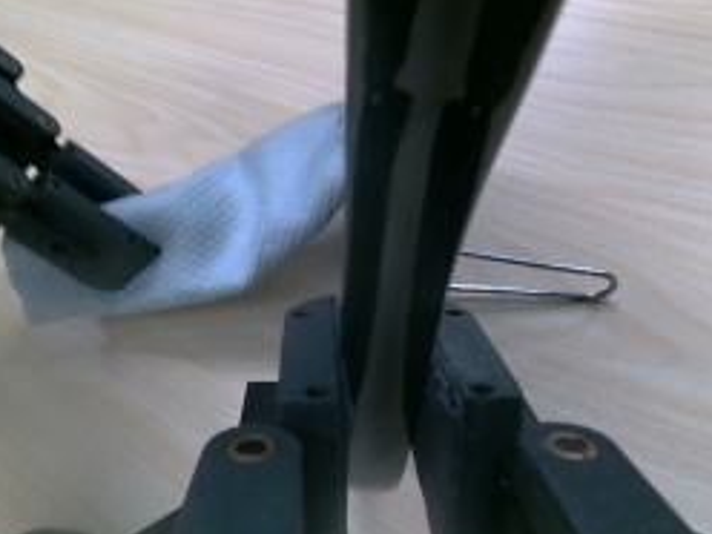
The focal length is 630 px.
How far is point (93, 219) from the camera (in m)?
0.183
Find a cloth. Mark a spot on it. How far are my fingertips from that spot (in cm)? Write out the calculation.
Where the fingertips would meet: pixel (367, 348), depth ~ 11.2 cm
Cloth: pixel (228, 219), depth ~ 20.1 cm
Forward = object depth - fingertip depth = 20.1 - 11.2 = 8.9 cm
Right of the fingertips ~ -3.7 cm
Down from the fingertips ~ -3.6 cm
Straight-line distance = sqrt(forward**2 + right**2 + down**2) = sqrt(8.9**2 + (-3.7)**2 + (-3.6)**2) = 10.3 cm
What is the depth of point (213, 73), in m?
0.322
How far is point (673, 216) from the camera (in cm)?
21.4
